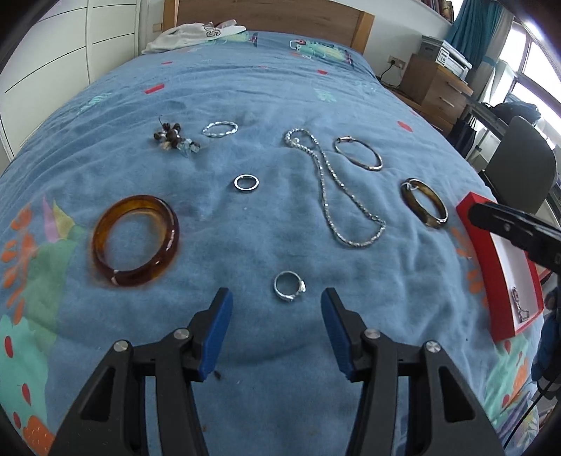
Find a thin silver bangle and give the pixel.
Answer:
(358, 153)

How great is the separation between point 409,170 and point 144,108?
1.327 ft

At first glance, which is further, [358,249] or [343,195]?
[343,195]

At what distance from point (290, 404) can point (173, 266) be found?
118 millimetres

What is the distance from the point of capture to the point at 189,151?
0.19 m

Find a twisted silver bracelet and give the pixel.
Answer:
[220,129]

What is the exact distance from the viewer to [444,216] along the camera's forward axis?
21.1 centimetres

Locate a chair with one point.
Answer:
(522, 164)

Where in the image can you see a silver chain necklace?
[336,196]

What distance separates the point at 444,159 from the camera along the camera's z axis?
1.099ft

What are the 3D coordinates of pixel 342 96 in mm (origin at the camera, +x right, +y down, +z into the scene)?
(153, -330, 414)

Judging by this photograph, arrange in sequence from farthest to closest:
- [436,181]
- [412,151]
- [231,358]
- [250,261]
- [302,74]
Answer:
[302,74] > [412,151] > [436,181] > [250,261] > [231,358]

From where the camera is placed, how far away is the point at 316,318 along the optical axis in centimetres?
12.9

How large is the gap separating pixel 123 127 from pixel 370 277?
0.34 metres

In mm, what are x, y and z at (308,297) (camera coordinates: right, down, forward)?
(20, 40, 136)

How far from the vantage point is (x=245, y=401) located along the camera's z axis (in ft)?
0.32

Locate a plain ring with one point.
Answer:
(246,182)

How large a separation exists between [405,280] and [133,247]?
216 mm

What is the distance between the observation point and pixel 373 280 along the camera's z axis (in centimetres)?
14.9

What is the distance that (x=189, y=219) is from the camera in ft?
0.51

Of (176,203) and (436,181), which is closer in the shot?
(176,203)

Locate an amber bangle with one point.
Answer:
(136, 241)

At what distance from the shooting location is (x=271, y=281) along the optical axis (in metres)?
0.14
